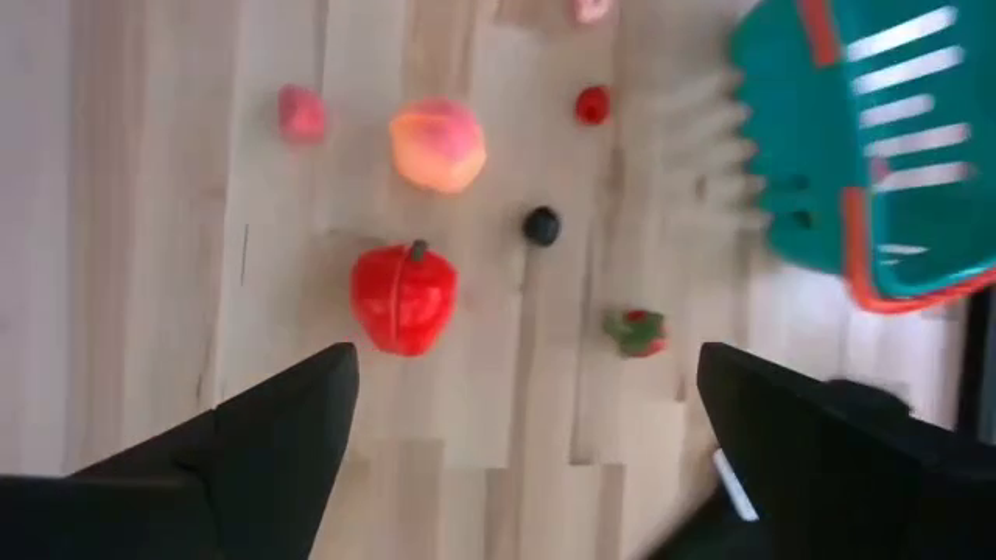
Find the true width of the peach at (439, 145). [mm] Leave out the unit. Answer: 50
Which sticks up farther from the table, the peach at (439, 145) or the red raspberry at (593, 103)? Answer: peach
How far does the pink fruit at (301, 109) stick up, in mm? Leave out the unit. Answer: 16
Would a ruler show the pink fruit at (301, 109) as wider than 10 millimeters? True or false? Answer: true
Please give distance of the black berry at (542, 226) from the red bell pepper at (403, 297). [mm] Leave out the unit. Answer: 99
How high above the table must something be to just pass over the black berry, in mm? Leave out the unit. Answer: 19
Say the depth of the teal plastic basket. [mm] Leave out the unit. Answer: 379
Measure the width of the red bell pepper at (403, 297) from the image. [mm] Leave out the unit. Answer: 56
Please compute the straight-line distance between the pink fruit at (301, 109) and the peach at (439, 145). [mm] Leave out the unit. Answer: 80
